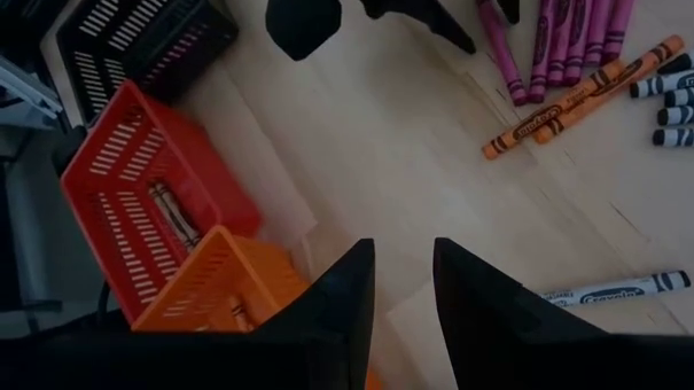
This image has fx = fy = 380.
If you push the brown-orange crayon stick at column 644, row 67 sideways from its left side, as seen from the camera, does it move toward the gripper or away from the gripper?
away from the gripper

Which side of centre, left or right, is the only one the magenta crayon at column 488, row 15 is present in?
right

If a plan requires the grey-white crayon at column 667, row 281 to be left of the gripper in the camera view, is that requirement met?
no

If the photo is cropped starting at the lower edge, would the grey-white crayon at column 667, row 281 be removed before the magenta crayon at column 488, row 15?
yes

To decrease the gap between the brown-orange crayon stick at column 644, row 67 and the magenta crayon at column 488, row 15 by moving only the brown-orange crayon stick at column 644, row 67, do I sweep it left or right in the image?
left

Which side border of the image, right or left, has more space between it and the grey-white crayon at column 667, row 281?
left

